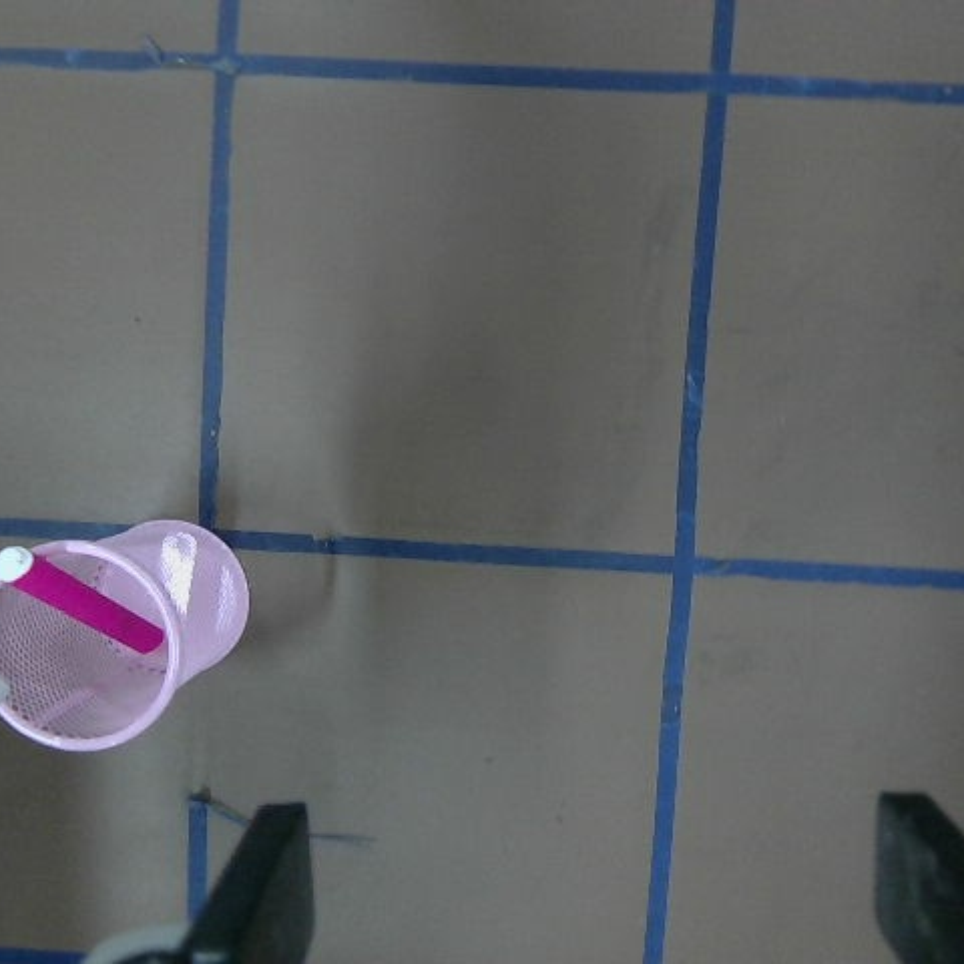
How far is the pink pen from where the fingertips are (cm)? Answer: 29.6 cm
